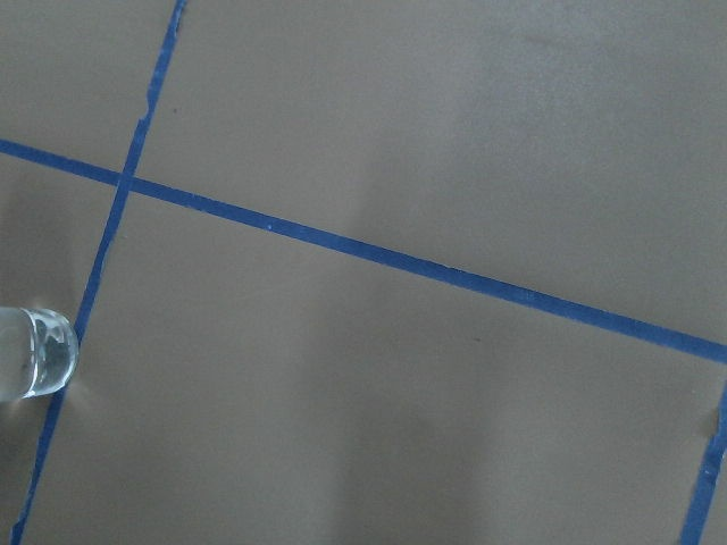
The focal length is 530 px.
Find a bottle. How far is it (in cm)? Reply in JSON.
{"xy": [39, 343], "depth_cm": 33.7}
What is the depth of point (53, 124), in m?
0.383
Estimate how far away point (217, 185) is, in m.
0.355
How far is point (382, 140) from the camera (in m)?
0.334
